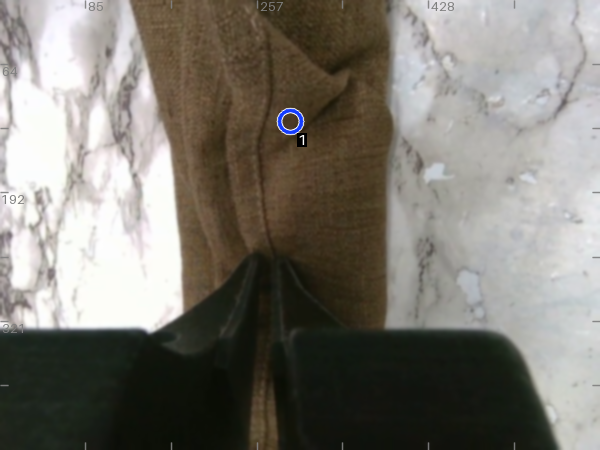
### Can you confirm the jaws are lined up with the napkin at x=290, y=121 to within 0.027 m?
No.

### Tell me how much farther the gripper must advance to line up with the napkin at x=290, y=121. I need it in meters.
0.022 m.

